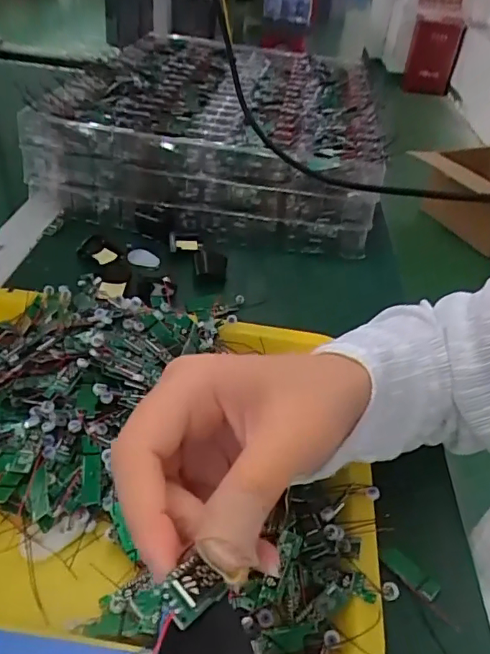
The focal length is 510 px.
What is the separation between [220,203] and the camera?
588 mm

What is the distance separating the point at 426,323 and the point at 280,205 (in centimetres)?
29.8

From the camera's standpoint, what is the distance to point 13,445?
1.089 ft

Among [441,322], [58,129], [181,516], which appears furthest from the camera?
[58,129]

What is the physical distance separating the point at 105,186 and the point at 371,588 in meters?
0.484

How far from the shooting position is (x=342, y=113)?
70.0 cm

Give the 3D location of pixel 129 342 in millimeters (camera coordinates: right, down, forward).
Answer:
(-82, 11, 363)

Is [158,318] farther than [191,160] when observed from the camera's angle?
No

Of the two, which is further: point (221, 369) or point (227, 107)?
point (227, 107)

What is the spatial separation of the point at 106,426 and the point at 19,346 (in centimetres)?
9.7

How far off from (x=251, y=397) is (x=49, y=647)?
0.515ft

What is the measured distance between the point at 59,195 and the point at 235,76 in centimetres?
38.7

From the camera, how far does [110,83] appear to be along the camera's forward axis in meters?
0.672

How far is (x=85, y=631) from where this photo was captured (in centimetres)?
26.1

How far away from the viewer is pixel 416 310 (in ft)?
1.169

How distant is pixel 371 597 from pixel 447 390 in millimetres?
132

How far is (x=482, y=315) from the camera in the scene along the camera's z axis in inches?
11.99

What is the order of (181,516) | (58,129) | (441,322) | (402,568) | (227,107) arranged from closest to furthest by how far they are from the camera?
(181,516) < (402,568) < (441,322) < (58,129) < (227,107)

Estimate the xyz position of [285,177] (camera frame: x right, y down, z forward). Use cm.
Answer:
(4.6, -16.9, 57.9)

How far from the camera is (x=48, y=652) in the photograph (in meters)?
0.226

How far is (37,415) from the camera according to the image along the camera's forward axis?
33.9cm

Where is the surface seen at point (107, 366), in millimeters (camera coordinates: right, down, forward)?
(-93, 27, 346)

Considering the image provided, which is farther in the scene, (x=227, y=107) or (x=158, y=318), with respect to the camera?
(x=227, y=107)
